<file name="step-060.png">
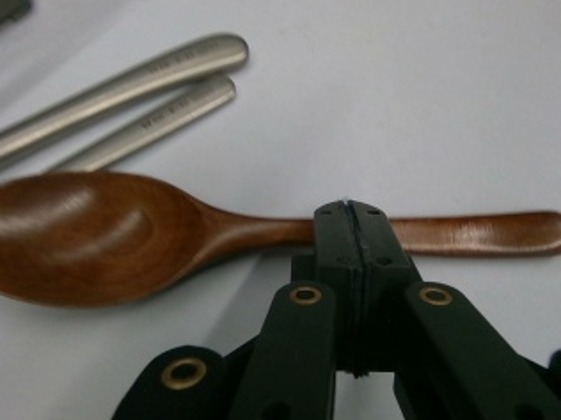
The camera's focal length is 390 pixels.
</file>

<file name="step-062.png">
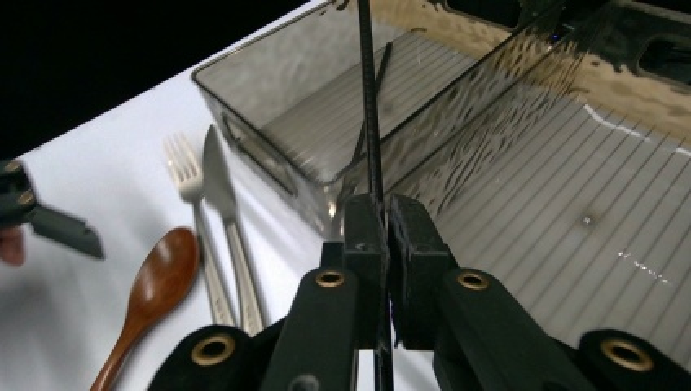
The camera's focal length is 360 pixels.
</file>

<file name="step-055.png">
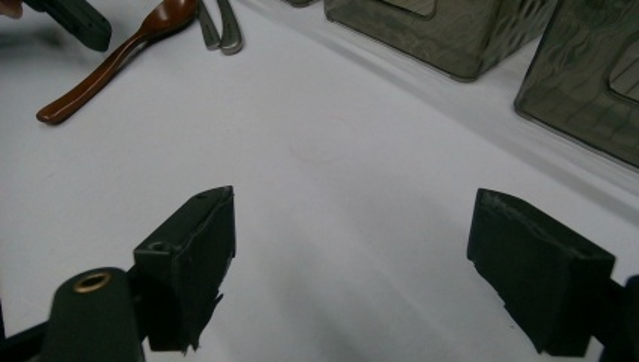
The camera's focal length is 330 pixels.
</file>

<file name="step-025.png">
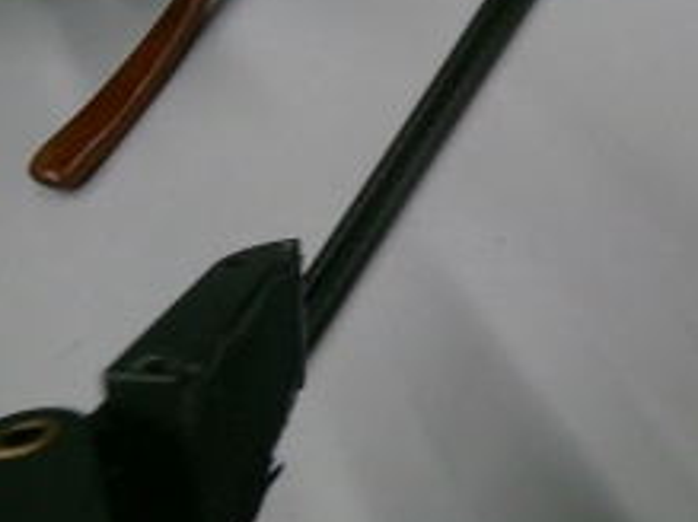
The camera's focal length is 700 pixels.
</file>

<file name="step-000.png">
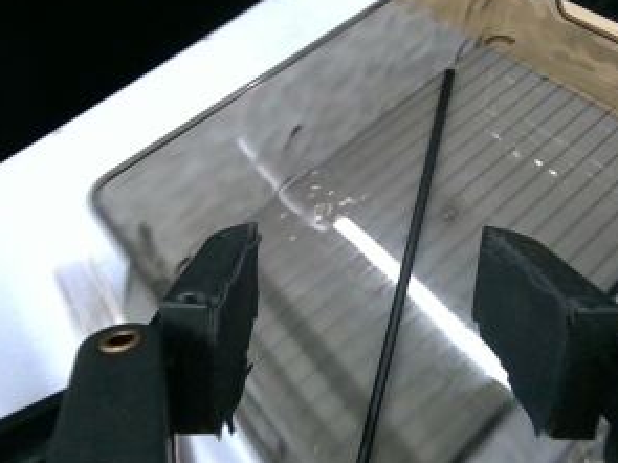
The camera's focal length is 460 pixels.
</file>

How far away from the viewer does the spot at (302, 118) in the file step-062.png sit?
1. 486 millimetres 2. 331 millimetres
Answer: 2
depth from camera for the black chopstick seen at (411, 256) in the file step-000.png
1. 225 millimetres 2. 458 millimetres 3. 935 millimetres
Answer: 1
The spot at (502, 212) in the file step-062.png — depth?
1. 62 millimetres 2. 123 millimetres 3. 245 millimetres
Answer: 3
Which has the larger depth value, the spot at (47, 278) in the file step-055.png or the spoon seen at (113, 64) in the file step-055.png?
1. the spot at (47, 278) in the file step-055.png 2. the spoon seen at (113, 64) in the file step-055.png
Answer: 2
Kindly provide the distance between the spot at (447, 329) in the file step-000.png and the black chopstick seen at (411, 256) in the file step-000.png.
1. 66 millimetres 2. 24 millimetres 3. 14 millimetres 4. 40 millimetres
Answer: 4
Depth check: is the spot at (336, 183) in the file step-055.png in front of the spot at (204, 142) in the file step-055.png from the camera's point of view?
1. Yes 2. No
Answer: 1
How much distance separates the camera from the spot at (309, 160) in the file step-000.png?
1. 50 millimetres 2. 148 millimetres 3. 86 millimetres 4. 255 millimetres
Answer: 4
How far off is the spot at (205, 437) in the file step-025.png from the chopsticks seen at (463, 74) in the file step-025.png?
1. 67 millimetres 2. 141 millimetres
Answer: 2
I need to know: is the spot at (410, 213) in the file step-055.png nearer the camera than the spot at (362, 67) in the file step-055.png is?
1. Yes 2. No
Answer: 1
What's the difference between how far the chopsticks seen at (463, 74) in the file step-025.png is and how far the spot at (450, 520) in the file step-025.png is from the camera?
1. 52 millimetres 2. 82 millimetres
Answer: 1
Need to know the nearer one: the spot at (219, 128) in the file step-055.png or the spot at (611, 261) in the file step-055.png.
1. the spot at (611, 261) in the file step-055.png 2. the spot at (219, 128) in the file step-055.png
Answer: 1
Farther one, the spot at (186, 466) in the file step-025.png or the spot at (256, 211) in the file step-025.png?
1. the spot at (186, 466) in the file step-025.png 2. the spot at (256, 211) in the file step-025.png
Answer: 2
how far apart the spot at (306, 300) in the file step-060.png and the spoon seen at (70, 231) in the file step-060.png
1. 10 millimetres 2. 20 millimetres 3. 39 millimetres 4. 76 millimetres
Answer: 4
